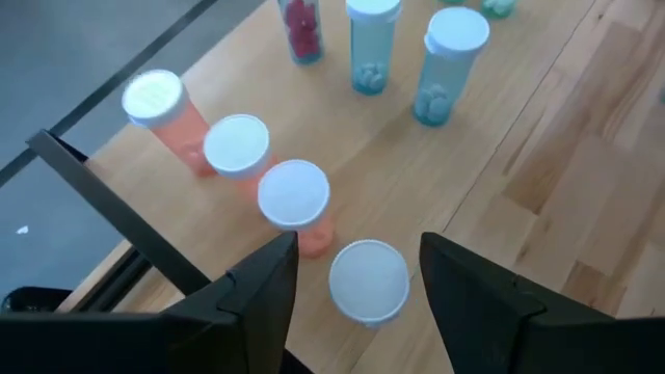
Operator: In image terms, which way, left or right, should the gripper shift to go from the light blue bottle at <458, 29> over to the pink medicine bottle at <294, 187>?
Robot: left
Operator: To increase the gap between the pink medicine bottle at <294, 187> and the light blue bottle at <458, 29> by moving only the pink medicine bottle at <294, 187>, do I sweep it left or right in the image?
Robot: left
